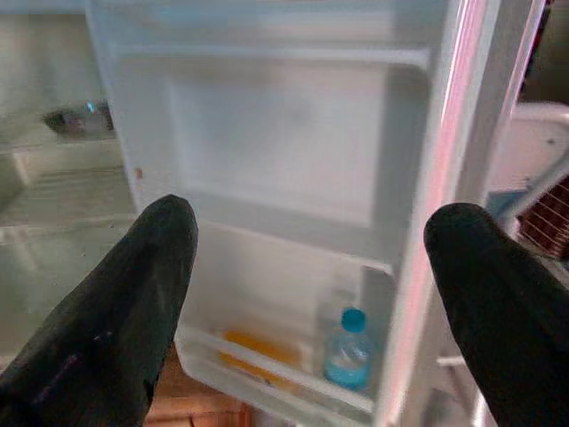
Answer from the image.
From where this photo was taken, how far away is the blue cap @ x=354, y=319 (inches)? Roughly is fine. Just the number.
17

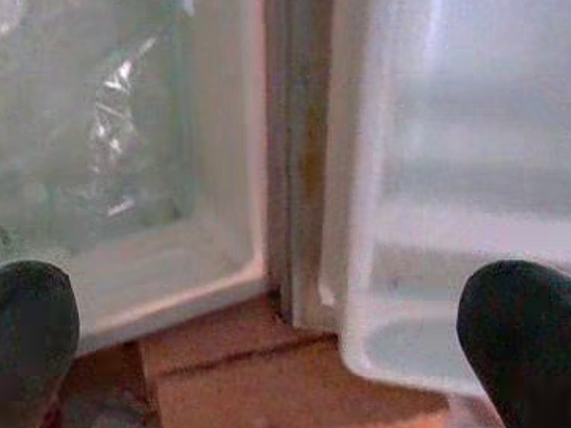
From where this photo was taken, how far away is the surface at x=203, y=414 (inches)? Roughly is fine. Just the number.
18

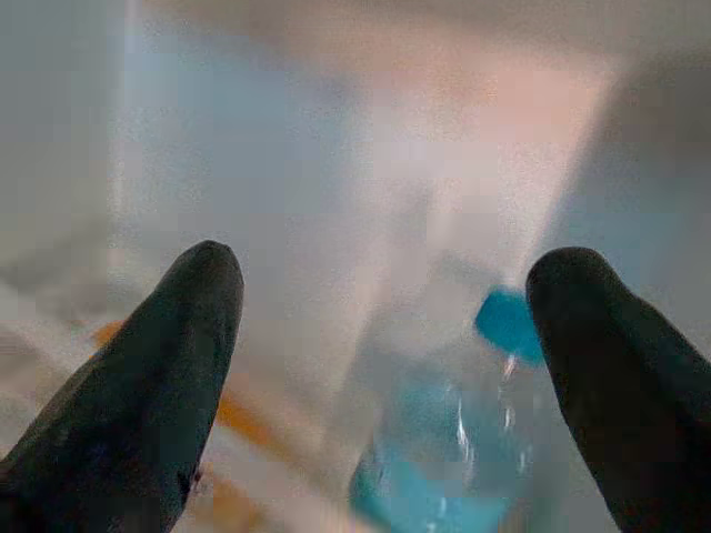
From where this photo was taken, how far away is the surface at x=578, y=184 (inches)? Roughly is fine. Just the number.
7

